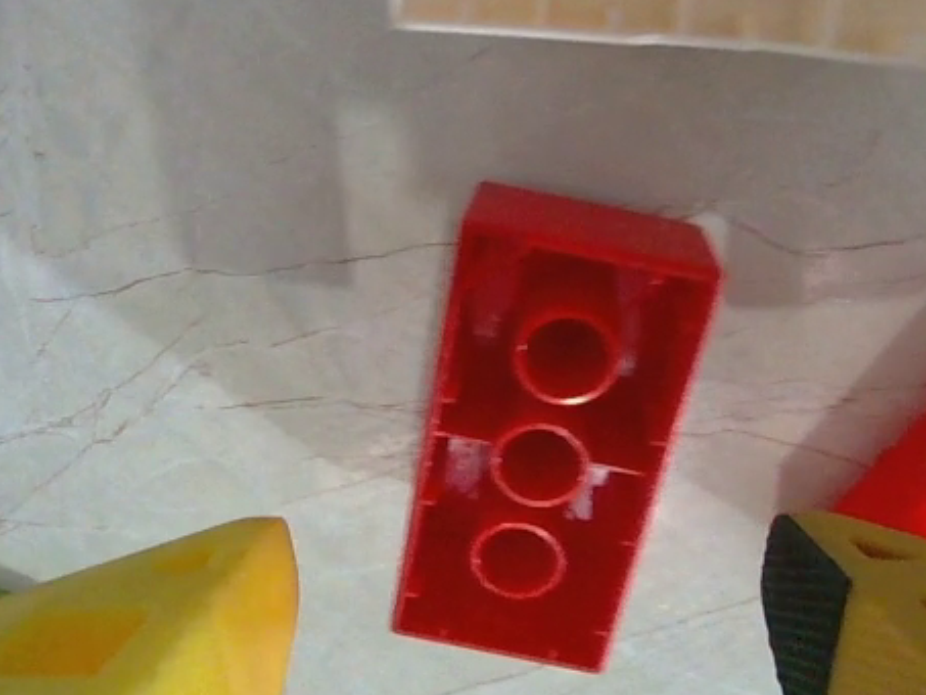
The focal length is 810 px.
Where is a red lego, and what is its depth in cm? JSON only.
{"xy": [579, 305], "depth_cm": 10.0}
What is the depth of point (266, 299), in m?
0.124
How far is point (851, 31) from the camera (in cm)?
8.6
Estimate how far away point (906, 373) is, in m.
0.122
